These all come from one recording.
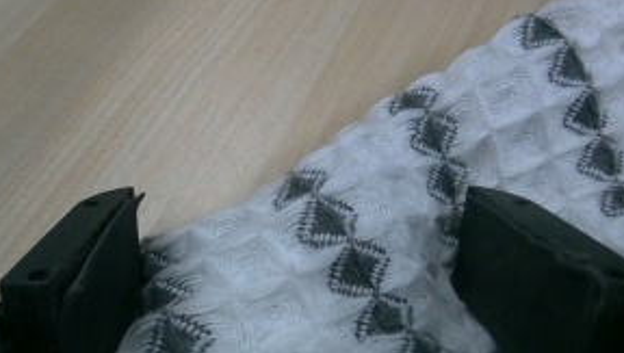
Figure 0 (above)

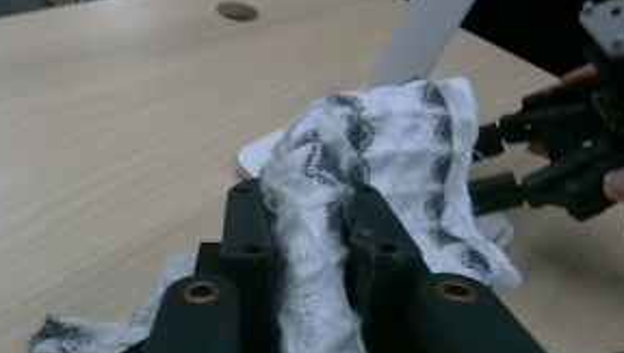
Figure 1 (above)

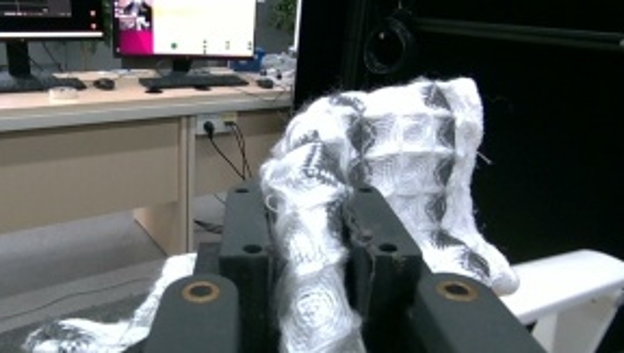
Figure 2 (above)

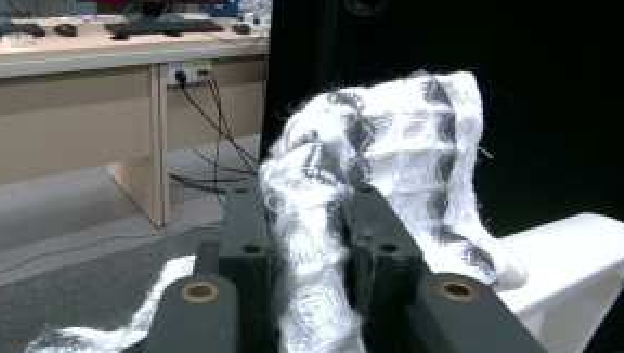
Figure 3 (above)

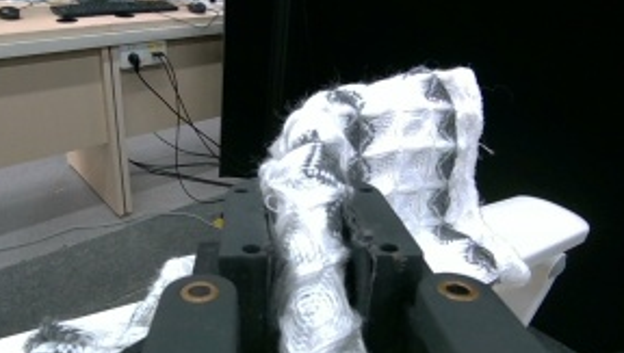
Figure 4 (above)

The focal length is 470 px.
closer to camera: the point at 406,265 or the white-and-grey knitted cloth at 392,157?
The point at 406,265 is in front.

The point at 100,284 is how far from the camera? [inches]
56.2 in.

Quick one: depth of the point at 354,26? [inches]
The point at 354,26 sits about 52.3 in away.

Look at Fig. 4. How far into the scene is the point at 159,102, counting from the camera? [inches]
65.5 in from the camera.

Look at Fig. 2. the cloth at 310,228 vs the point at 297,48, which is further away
I'd go with the point at 297,48.

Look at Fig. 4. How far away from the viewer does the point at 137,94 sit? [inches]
62.7 in from the camera.

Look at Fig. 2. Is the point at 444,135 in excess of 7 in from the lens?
No

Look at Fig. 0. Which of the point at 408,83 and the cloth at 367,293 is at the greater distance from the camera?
That's the point at 408,83.

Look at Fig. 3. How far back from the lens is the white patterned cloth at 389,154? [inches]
About 4.7 in from the camera.

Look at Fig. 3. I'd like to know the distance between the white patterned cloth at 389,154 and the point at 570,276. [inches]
About 5.3 in apart.

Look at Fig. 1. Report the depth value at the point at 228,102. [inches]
15.5 in from the camera.

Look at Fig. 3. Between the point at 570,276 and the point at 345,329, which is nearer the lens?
Should be the point at 345,329.

